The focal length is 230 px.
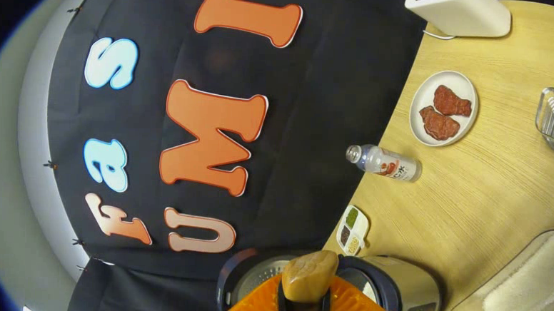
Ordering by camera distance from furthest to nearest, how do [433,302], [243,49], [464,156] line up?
[243,49], [464,156], [433,302]

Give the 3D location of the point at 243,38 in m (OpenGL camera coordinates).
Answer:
(-0.102, 0.368, -0.552)

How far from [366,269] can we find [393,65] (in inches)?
25.38

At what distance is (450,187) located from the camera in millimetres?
361

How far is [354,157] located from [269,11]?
19.78 inches

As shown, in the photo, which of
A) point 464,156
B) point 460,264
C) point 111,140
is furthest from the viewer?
point 111,140

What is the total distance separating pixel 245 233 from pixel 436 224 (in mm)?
703

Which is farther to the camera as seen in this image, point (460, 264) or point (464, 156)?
point (464, 156)

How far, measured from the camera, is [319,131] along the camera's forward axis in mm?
691

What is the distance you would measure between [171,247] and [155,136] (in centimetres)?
59.4

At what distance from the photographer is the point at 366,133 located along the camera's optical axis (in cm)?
70.0

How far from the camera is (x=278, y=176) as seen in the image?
75.3 cm

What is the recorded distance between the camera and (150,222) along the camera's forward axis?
81.4 centimetres

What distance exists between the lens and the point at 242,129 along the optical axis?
671mm

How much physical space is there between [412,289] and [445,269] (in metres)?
0.119

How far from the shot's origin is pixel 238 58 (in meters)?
0.578

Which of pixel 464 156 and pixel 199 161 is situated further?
pixel 199 161

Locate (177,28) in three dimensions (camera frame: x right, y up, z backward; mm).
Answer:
(-296, 416, -519)

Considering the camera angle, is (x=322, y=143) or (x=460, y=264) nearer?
(x=460, y=264)

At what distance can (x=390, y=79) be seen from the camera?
2.031ft

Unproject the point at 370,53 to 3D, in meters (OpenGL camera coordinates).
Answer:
(0.265, 0.352, -0.581)

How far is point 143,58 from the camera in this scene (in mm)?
548

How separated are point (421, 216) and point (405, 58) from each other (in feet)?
1.787
